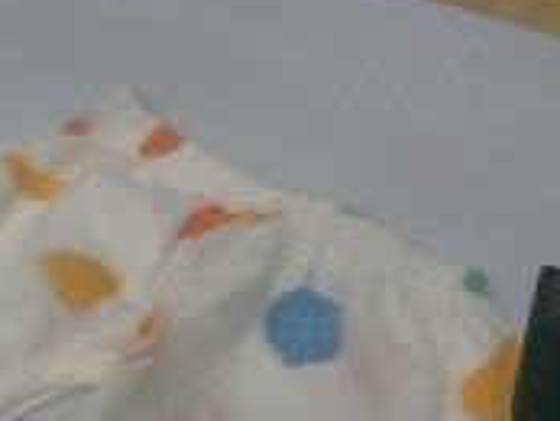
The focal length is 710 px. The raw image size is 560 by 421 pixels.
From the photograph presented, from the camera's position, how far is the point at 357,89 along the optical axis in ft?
1.14

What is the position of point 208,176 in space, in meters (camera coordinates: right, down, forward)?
(-0.030, -0.014, 0.291)

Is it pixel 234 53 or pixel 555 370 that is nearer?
pixel 555 370

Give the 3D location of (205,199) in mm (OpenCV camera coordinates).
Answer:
(-31, -4, 283)

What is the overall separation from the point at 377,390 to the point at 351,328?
0.97 inches

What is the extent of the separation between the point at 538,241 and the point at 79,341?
17.1 cm

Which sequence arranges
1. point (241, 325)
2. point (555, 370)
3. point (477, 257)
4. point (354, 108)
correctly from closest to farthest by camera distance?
1. point (555, 370)
2. point (241, 325)
3. point (477, 257)
4. point (354, 108)

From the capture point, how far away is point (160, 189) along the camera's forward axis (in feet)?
0.95

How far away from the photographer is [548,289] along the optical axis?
90 mm

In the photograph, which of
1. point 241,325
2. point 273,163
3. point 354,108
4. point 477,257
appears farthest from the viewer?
point 354,108

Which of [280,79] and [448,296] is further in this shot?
[280,79]

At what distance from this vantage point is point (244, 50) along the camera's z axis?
1.221 feet

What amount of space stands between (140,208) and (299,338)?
0.283 ft

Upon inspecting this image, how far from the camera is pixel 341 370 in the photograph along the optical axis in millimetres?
228

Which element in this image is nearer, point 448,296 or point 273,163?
point 448,296

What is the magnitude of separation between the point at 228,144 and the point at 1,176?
98 millimetres

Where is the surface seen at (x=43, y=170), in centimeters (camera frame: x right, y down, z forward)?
(-9.8, -1.7, 28.3)

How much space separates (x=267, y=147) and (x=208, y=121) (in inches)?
1.29

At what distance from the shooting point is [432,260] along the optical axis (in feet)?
0.87

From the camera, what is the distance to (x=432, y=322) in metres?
0.24

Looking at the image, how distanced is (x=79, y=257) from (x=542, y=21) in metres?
0.32

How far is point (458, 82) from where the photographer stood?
1.163ft

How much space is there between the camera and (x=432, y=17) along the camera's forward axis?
0.40 meters
